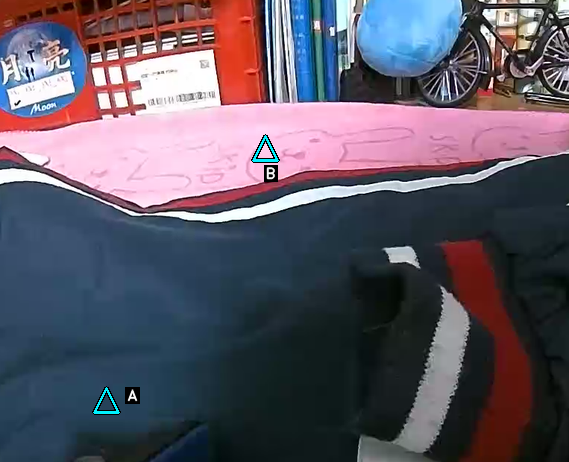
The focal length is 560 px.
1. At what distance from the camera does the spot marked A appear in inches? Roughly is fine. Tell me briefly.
6 in from the camera.
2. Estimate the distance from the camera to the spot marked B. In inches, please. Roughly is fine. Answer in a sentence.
The camera is 13 in from the spot marked B.
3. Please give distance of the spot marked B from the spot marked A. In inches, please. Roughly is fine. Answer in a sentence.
The distance is about 8 in.
